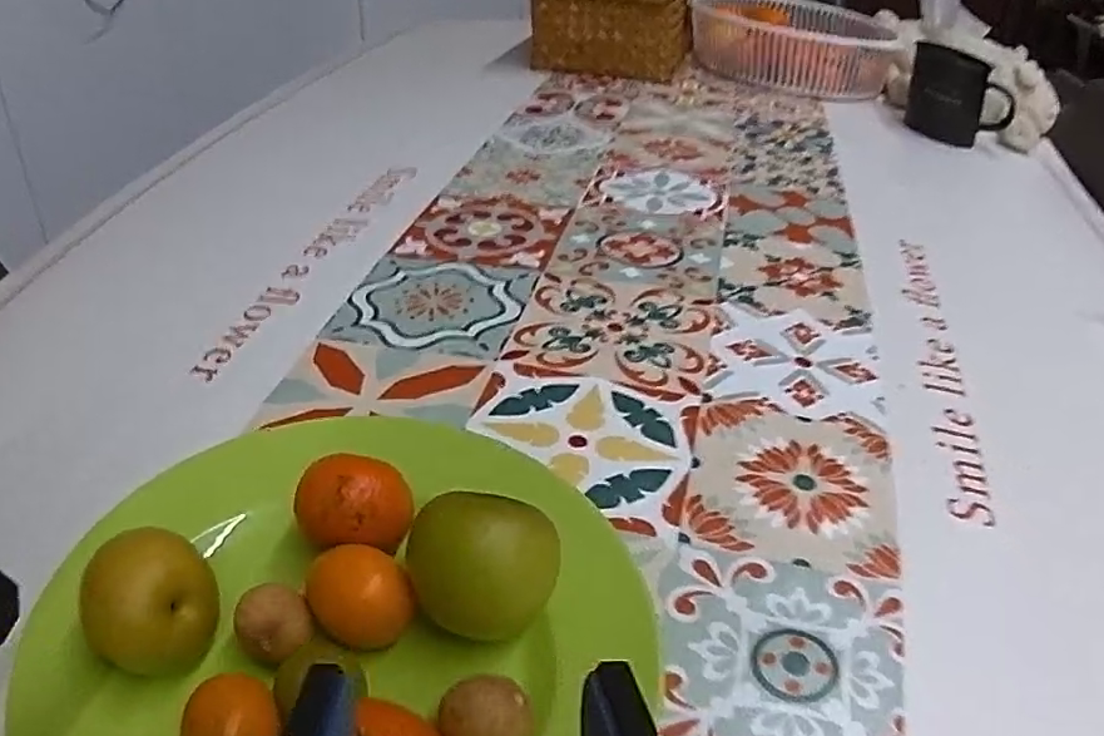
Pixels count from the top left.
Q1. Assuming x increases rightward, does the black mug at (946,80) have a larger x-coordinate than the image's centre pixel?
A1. yes

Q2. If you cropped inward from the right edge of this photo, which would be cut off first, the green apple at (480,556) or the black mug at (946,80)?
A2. the black mug

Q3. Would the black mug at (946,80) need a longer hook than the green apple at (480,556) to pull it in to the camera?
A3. yes

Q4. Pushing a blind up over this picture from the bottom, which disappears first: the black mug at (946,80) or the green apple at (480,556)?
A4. the green apple

